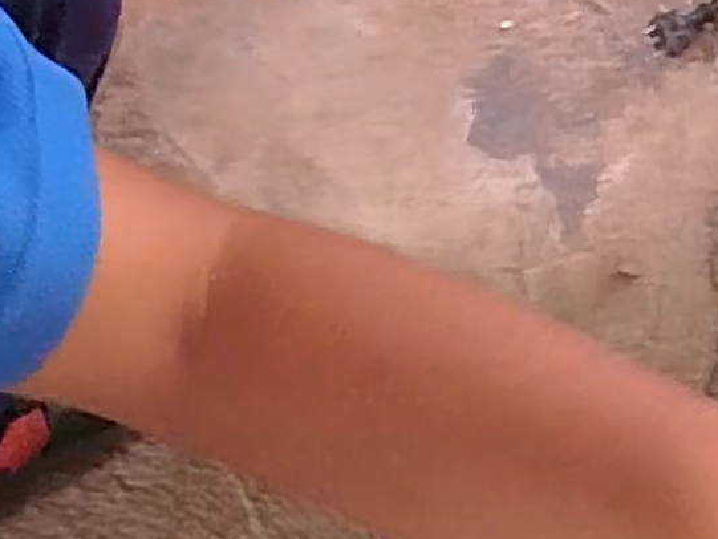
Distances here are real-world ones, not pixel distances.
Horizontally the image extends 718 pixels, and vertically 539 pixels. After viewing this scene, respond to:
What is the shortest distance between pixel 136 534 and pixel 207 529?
4.3cm

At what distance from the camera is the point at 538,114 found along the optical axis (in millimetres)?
710

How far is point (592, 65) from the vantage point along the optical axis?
28.40 inches

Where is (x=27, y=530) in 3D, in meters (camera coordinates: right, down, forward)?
(-0.199, 0.155, 0.644)

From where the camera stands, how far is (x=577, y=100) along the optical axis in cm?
71.1

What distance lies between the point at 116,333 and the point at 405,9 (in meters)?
0.51

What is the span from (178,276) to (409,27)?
48.8 centimetres

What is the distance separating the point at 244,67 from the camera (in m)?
0.74

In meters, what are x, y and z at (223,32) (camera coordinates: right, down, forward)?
(-0.104, -0.185, 0.756)

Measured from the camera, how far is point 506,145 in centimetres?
70.5

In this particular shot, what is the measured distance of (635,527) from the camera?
0.27m

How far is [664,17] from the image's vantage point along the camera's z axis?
711mm

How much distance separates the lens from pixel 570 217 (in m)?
0.69

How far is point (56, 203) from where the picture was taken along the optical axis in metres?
0.27

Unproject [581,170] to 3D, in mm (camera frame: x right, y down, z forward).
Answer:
(161, -72, 691)

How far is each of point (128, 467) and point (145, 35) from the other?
1.062ft
